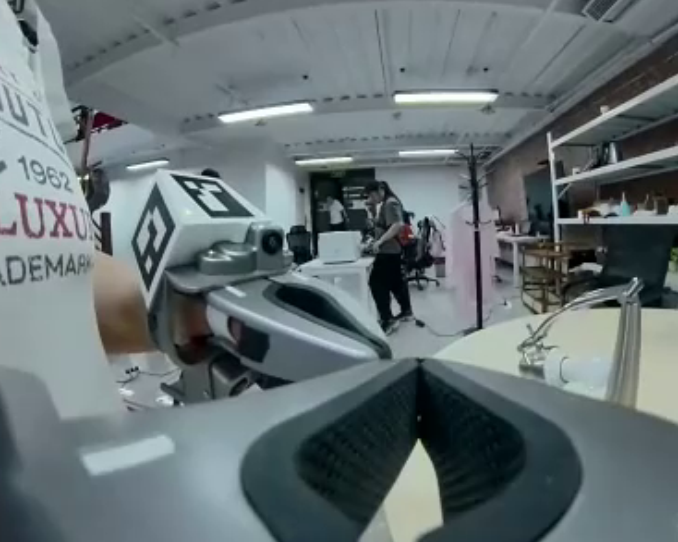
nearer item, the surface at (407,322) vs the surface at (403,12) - the surface at (403,12)
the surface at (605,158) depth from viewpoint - 5 feet
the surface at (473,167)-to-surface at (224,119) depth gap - 4 feet
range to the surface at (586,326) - 2 feet
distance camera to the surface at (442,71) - 8 feet
